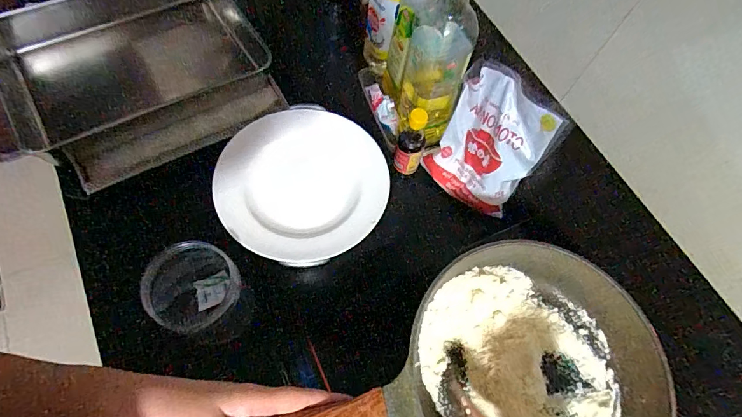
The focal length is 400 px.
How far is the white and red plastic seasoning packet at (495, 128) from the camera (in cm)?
57.0
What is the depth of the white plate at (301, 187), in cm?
51.6
